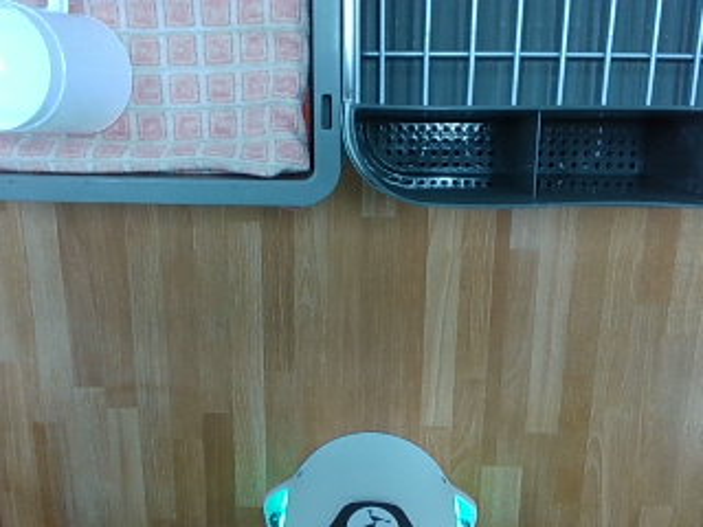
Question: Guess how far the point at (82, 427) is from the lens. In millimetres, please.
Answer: 589 millimetres

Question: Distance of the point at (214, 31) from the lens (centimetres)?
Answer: 41.0 centimetres

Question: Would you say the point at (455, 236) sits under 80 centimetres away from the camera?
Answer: yes

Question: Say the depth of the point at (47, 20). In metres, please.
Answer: 0.345 metres

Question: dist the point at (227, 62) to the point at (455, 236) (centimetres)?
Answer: 22.4 centimetres

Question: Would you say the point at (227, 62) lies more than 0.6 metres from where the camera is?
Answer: no

